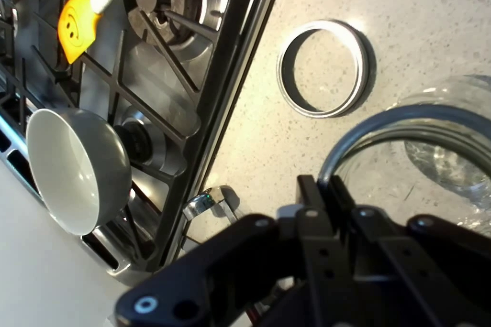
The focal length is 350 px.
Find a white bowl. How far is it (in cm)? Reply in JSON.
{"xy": [62, 163], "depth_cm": 53.4}
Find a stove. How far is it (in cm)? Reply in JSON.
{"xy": [156, 77], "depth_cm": 51.6}
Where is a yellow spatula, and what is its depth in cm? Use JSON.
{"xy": [84, 7], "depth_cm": 43.0}
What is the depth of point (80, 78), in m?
0.551
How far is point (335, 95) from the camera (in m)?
0.331
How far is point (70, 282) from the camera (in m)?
0.578
